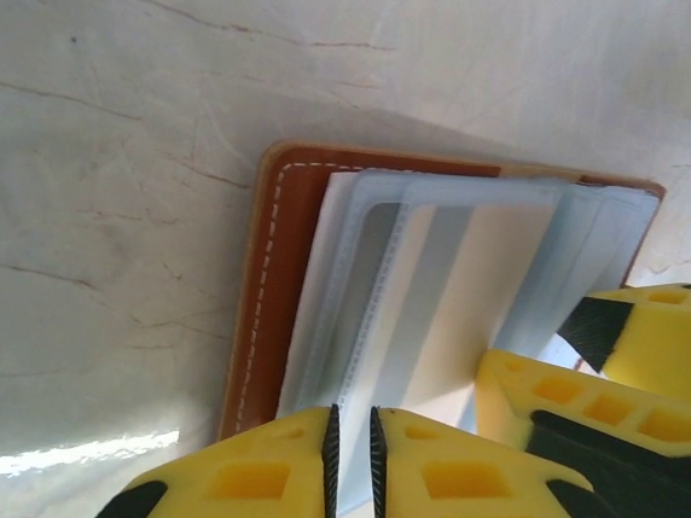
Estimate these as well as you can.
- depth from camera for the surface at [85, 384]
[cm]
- 8.2 centimeters
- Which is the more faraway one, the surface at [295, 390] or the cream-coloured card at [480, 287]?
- the cream-coloured card at [480, 287]
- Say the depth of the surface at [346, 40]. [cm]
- 7.8 centimeters
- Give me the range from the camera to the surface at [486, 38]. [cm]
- 9.4 centimeters
